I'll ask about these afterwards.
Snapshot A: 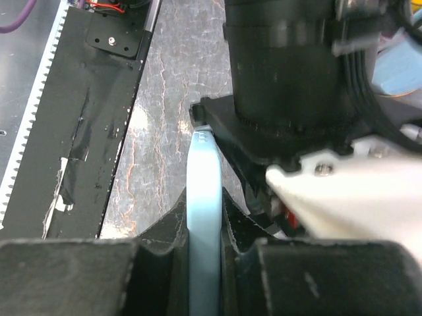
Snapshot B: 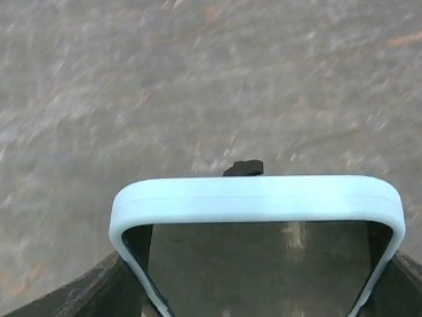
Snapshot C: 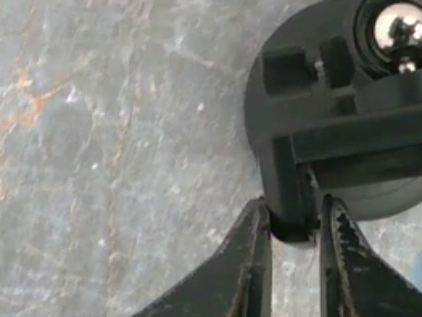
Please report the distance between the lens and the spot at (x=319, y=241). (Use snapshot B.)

0.114 m

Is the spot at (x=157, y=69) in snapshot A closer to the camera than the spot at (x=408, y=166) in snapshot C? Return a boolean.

false

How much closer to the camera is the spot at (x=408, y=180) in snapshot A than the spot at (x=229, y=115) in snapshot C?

0.259 m

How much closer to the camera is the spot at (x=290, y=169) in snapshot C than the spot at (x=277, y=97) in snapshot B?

0.292 m

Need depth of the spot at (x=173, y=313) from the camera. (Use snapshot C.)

0.085 m

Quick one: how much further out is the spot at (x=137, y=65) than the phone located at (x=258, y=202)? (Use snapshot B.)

0.335 m

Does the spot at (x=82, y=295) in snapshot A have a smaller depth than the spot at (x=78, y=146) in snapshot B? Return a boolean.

true

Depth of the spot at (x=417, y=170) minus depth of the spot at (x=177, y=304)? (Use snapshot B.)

0.240 m

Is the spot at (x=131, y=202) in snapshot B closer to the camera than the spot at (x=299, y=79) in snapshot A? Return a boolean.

false

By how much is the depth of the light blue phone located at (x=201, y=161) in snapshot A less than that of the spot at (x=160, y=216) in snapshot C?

0.242 m

